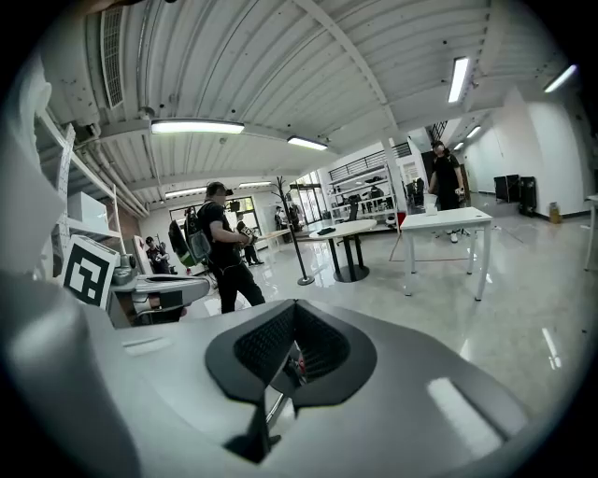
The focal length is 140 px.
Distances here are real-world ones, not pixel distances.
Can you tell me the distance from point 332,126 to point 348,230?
253.9 centimetres

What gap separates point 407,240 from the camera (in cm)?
108.6

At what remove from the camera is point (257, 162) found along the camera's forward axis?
11.875 ft

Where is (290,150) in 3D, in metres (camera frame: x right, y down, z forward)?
(-0.237, -2.300, 3.435)

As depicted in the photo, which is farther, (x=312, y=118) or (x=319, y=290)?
(x=312, y=118)

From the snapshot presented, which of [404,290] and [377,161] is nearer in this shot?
[404,290]

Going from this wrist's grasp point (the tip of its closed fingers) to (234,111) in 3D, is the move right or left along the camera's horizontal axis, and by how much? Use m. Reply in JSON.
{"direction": "left", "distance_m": 0.926}

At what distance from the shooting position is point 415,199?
14.626ft

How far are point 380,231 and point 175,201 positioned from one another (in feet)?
22.87

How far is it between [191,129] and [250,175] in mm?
2751

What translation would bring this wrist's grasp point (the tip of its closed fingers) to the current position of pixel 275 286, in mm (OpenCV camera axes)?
(-407, 810, 2253)

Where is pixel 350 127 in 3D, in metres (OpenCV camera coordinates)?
(1.228, -2.591, 2.747)

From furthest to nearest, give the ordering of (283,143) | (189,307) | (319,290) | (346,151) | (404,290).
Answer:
1. (346,151)
2. (283,143)
3. (189,307)
4. (319,290)
5. (404,290)

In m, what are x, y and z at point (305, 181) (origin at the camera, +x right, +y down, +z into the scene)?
(0.255, -2.326, 5.723)

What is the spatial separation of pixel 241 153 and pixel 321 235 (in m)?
2.77

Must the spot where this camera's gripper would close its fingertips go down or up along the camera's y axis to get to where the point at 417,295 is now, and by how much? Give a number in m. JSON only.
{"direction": "down", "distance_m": 0.538}

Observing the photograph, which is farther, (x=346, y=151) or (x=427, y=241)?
(x=346, y=151)

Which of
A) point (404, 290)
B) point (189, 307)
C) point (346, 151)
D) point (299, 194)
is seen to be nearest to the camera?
point (404, 290)

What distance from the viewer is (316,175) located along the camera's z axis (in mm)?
5890

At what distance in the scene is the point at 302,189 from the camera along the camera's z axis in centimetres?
567.7

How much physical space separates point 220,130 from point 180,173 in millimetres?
2065

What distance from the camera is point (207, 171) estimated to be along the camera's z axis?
10.069ft

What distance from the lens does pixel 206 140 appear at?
1.99 meters

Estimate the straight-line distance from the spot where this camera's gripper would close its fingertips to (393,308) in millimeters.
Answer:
1475

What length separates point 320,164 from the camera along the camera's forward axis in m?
4.68

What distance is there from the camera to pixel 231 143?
2.37 meters

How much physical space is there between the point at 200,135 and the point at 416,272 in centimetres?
385.5
